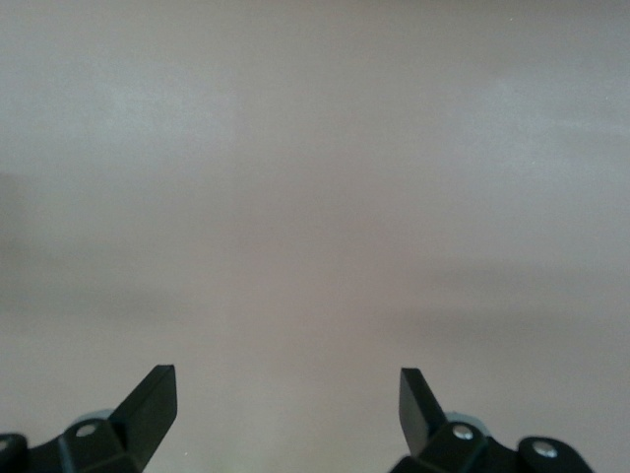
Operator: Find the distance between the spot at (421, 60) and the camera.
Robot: about 0.516 m
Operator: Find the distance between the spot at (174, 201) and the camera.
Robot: about 0.557 m
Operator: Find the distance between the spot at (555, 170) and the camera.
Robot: about 0.536 m
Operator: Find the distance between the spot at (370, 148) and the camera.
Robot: about 0.538 m
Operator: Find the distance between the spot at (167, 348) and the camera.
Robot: about 0.595 m
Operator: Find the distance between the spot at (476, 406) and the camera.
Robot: about 0.598 m
